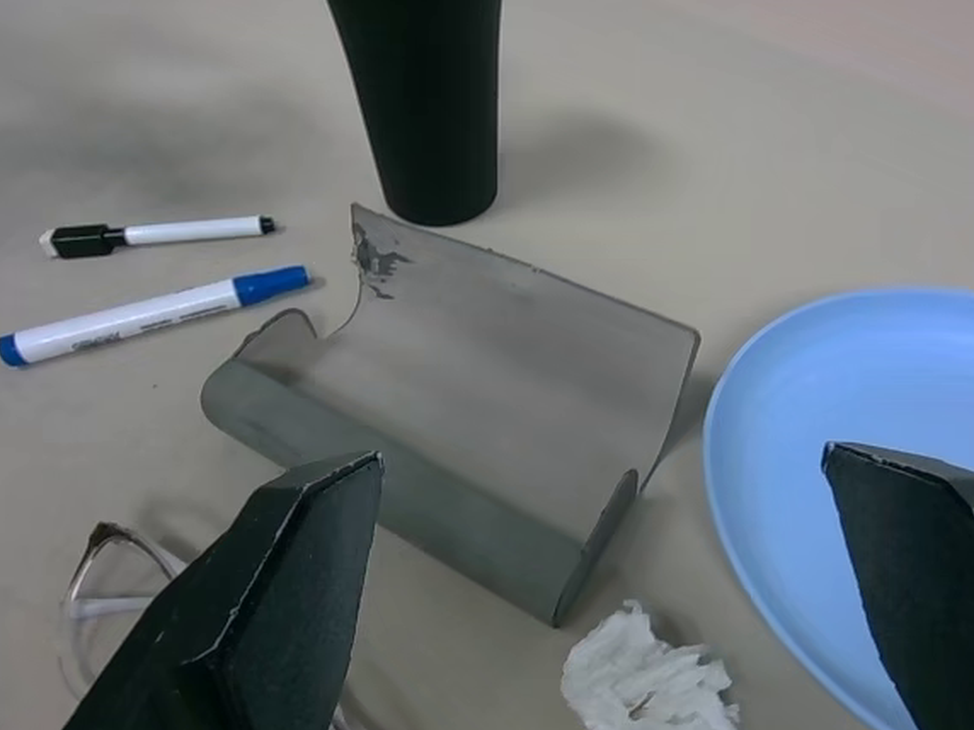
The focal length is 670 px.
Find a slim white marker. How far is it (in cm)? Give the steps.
Location: (74, 240)
Edge pixels: (41, 245), (275, 221)
Size in the image = √((275 − 41)² + (245 − 221)²) = 235 px
Physical size ≈ 11.4 cm
Depth = focal length × physical size / size in the image = 670 × 11.4 / 235 = 32.5 cm
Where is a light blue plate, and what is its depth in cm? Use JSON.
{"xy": [959, 376], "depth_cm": 27.3}
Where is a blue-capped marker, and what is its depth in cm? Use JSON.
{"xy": [77, 334], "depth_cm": 28.4}
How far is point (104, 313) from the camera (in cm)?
28.8
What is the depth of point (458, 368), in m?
0.27
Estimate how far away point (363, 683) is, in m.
0.20
